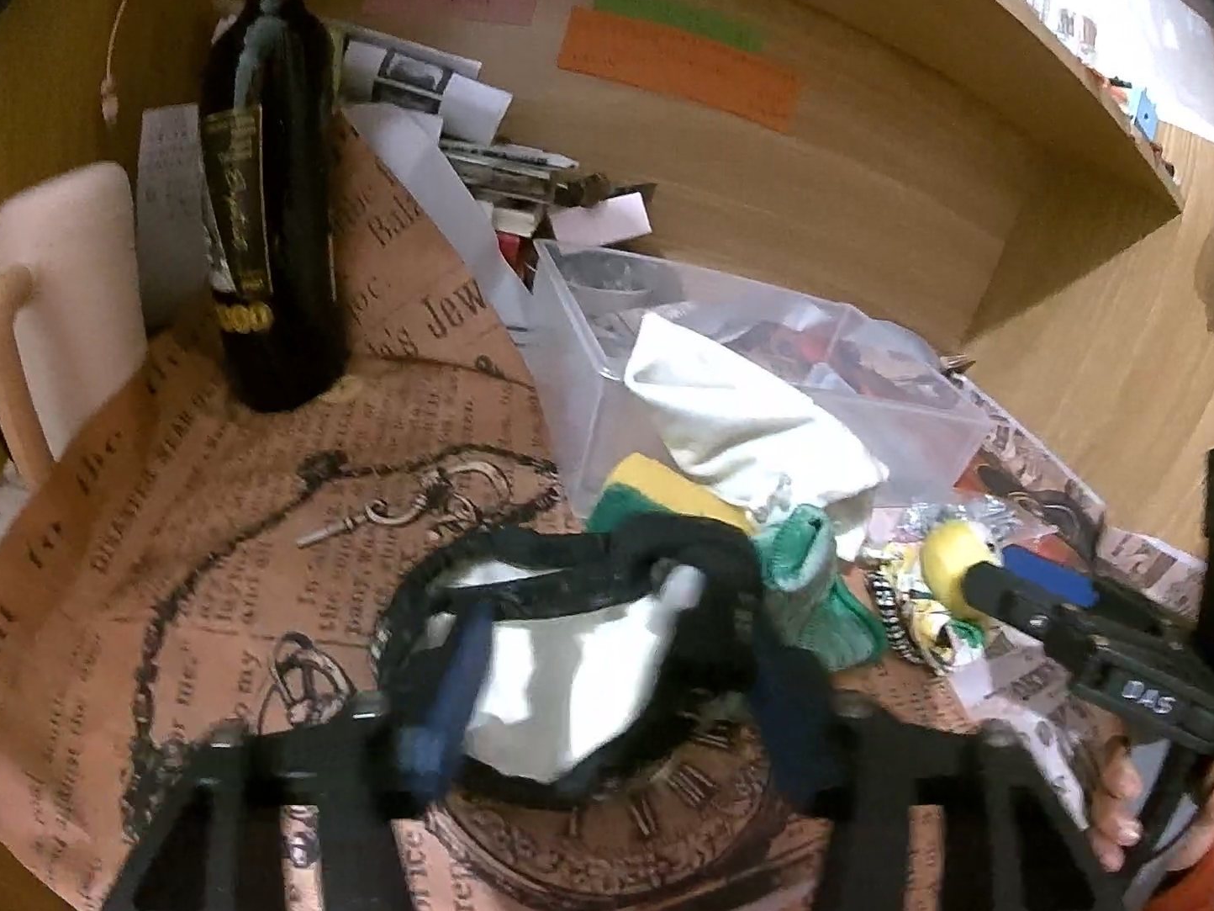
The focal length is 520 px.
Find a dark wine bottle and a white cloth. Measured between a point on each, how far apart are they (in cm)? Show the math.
Dark wine bottle: pixel (265, 110), depth ~ 14.7 cm
White cloth: pixel (736, 429), depth ~ 16.7 cm
Gap in the image plane ~ 24.5 cm
Depth gap = 16.7 - 14.7 = 2.0 cm
Distance = sqrt(gap in the image plane**2 + depth gap**2) = sqrt(24.5**2 + 2.0**2) = 24.6 cm
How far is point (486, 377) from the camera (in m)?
0.282
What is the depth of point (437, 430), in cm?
25.1
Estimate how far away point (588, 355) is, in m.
0.184
